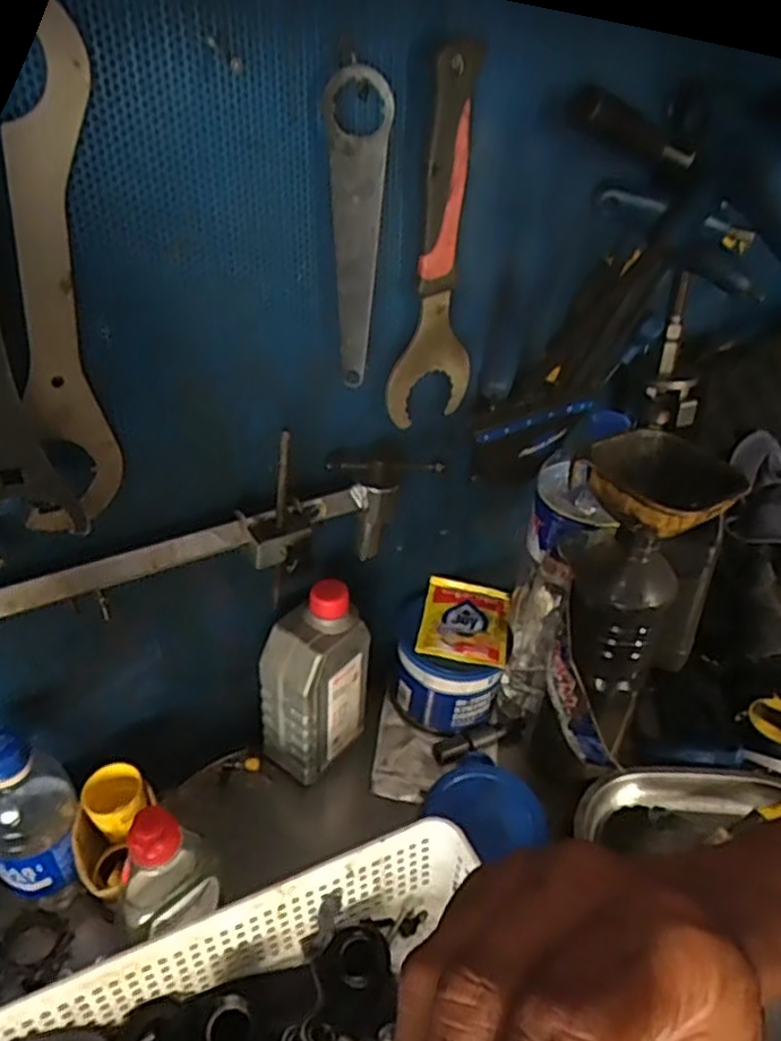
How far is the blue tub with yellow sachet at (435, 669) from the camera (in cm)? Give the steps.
Edge pixels: (451, 579), (451, 736)
True size parallel to the image plane ~ 15.0 cm
Size in the image = 736 - 579 = 157 px
Focal length ~ 730 px
Distance from the camera = focal length * true size / size in the image = 730 * 15.0 / 157 = 69.7 cm
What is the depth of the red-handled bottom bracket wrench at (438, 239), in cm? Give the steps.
Edge pixels: (468, 40), (407, 429)
True size parallel to the image plane ~ 27.1 cm
Size in the image = sqrt((468 - 407)**2 + (429 - 40)**2) = 394 px
Distance from the camera = focal length * true size / size in the image = 730 * 27.1 / 394 = 50.2 cm
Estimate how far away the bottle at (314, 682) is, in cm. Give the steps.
Edge pixels: (322, 580), (306, 786)
True size parallel to the image plane ~ 17.1 cm
Size in the image = sqrt((322 - 306)**2 + (786 - 580)**2) = 207 px
Distance from the camera = focal length * true size / size in the image = 730 * 17.1 / 207 = 60.3 cm
